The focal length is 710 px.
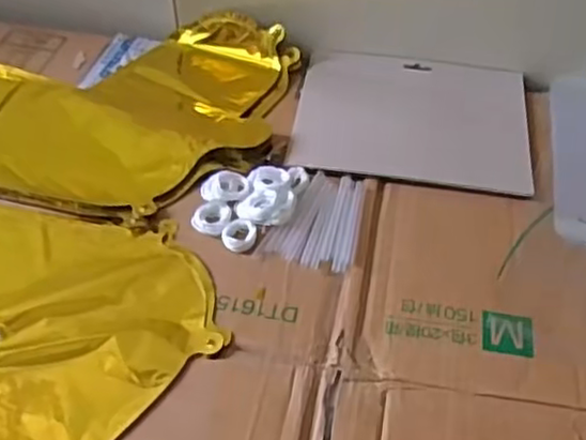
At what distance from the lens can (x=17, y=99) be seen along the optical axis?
62.3 centimetres

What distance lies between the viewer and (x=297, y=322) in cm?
46.7

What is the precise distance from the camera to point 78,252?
50.6 cm

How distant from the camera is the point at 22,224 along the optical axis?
0.523m

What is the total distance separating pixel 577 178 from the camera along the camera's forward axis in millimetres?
573

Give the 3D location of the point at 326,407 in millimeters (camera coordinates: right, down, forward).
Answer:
(21, 114, 424)

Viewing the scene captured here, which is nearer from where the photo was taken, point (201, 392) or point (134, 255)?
point (201, 392)

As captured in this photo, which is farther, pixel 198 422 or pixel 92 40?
pixel 92 40

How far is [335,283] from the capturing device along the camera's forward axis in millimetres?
488

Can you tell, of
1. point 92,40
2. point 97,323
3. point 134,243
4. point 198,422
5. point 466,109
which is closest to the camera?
point 198,422

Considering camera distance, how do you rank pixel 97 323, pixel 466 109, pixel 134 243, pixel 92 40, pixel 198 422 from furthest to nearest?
1. pixel 92 40
2. pixel 466 109
3. pixel 134 243
4. pixel 97 323
5. pixel 198 422

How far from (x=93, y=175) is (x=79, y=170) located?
12 millimetres

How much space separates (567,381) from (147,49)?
1.581 feet

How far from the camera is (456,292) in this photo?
48.6cm

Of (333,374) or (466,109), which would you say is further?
(466,109)

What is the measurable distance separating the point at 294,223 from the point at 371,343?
0.114 meters

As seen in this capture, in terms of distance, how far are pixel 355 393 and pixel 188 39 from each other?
1.347 ft

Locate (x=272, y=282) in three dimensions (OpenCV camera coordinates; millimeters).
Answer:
(-14, 43, 490)

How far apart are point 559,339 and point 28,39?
55.3 centimetres

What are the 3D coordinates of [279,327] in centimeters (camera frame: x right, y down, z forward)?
(-0.8, 7.1, 46.4)

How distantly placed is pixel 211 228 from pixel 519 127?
0.921 feet

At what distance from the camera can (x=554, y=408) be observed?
421 mm

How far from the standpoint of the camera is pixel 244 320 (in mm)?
468
